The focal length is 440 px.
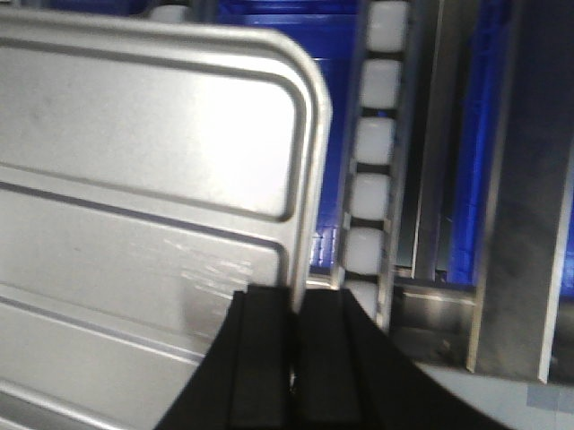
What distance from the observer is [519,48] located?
0.23 metres

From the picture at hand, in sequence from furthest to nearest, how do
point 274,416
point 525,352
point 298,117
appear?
point 525,352 > point 298,117 > point 274,416

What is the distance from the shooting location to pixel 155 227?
0.438 ft

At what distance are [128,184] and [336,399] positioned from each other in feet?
0.29

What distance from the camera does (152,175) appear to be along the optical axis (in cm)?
13.2

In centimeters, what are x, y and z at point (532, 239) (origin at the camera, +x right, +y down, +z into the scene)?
(12.7, 2.0, 23.2)

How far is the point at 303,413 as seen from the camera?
7.3 cm

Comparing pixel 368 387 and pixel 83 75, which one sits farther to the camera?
pixel 83 75

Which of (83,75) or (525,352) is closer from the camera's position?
(83,75)

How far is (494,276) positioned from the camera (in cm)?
23.9

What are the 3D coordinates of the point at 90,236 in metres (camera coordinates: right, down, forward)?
(-0.061, 0.011, 0.139)

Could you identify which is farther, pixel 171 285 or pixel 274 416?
pixel 171 285

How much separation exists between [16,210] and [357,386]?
0.12 metres

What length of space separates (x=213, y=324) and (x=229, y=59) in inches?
3.05

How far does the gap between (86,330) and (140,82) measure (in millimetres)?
81

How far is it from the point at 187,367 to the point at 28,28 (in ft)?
0.37

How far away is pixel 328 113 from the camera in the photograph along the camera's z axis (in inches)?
4.71

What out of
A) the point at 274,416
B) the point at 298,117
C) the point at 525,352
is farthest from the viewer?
the point at 525,352

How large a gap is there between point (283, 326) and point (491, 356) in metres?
0.19

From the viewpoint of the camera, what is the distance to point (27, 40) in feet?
0.44

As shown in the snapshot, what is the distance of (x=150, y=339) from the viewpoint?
5.50 inches

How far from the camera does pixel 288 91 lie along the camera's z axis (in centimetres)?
12.0

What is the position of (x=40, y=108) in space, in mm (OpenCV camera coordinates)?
(-76, -28, 138)
